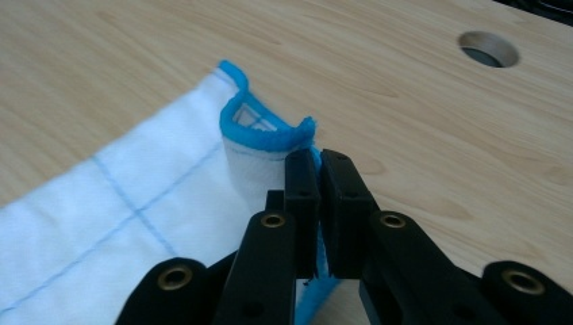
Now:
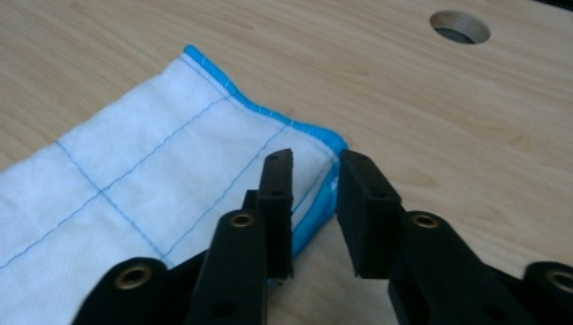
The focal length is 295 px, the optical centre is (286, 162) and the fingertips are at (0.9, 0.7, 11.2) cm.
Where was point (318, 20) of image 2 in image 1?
[345, 38]
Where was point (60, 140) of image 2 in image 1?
[96, 154]
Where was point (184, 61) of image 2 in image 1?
[218, 77]
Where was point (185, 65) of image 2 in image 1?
[220, 81]
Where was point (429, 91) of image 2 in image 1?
[459, 116]
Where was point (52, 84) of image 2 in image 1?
[80, 96]
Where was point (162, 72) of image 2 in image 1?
[196, 88]
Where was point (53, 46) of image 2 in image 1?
[80, 56]
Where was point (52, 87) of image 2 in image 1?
[80, 99]
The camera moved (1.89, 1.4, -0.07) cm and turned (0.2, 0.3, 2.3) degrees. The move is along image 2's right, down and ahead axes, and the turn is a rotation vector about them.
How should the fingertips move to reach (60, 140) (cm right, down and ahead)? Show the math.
In image 1: (96, 154)
Lens distortion: small
Corrected for the turn = (96, 154) rotated by (-0.2, -0.3, -2.3) degrees = (94, 163)
Shift in x = 94 - 60 = 34 px
Pixels from centre = 94 - 286 = -192 px
Depth = (focal length * move right - pixels from centre * move ahead) / shift = (295 * 1.89 - (-192) * (-0.07)) / 34 = (557.55 - 13.44) / 34 = 544.11 / 34 = 16.0 cm
Right of the camera = (x - centre x) * depth / focal length = (60 - 286) * 16.0 / 295 = -12.3 cm
Down from the camera = (y - centre y) * depth / focal length = (140 - 162) * 16.0 / 295 = -1.2 cm
Offset = (right, down, depth) - fingertips = (-12.3, -1.2, 16.0) - (0.9, 0.7, 11.2) = (-13.2, -1.9, 4.8) cm
Between the fingers? no
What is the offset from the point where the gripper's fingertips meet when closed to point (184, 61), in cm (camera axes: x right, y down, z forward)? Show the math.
In image 1: (218, 77)
Lens distortion: small
Corrected for the turn = (218, 77) rotated by (-0.2, -0.3, -2.3) degrees = (213, 81)
Shift in x = 213 - 184 = 29 px
Pixels from centre = 213 - 286 = -73 px
Depth = (focal length * move right - pixels from centre * move ahead) / shift = (295 * 1.89 - (-73) * (-0.07)) / 29 = (557.55 - 5.11) / 29 = 552.44 / 29 = 19.0 cm
Right of the camera = (x - centre x) * depth / focal length = (184 - 286) * 19.0 / 295 = -6.6 cm
Down from the camera = (y - centre y) * depth / focal length = (61 - 162) * 19.0 / 295 = -6.5 cm
Offset = (right, down, depth) - fingertips = (-6.6, -6.5, 19.0) - (0.9, 0.7, 11.2) = (-7.5, -7.2, 7.8) cm
Between the fingers? no
